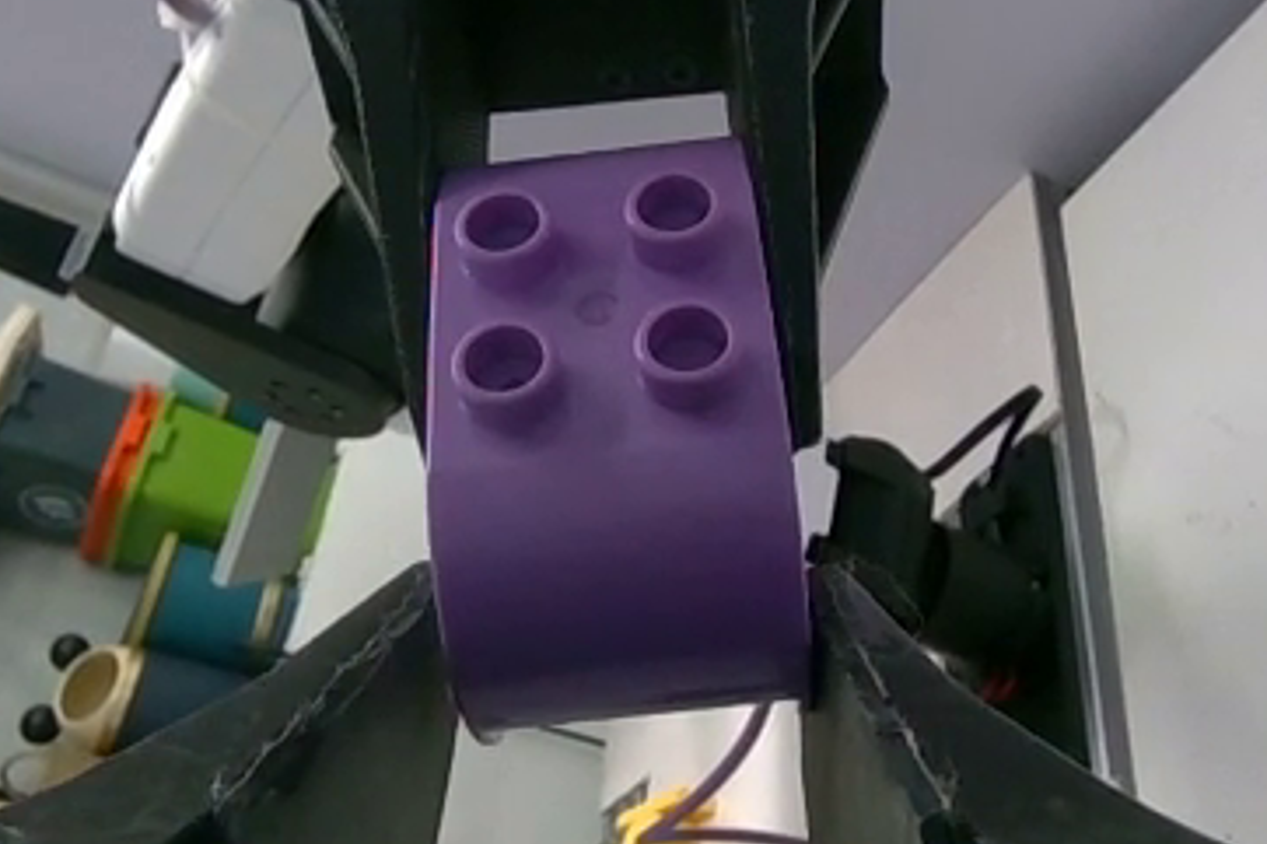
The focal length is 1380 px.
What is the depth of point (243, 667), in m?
2.50
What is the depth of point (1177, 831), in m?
0.08
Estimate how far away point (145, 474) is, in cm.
251.7
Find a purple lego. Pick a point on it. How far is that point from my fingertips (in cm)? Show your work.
Where the fingertips would meet: pixel (625, 585), depth ~ 14.9 cm
Purple lego: pixel (614, 464), depth ~ 11.5 cm
Forward = object depth - fingertip depth = 11.5 - 14.9 = -3.4 cm
Right of the fingertips ~ 0.0 cm
Down from the fingertips ~ -1.4 cm
Total distance = sqrt(forward**2 + right**2 + down**2) = sqrt((-3.4)**2 + 0.0**2 + (-1.4)**2) = 3.7 cm
